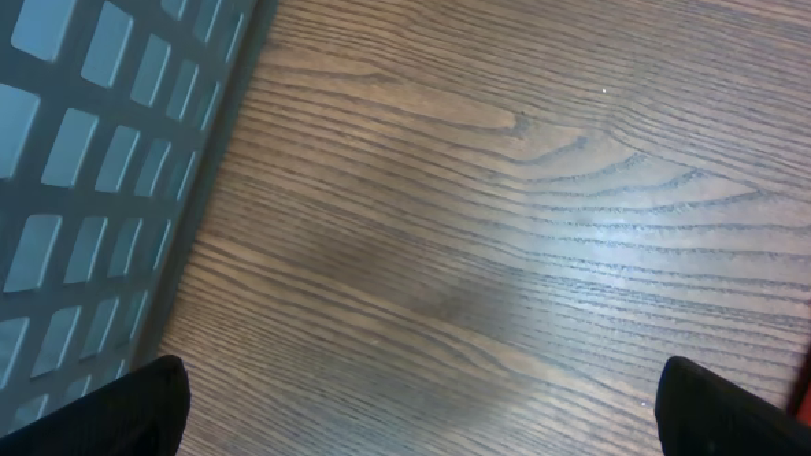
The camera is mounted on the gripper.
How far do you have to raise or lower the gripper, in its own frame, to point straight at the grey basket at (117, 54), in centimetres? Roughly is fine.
up by 6 centimetres
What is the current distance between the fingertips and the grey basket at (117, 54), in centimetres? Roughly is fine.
about 15 centimetres
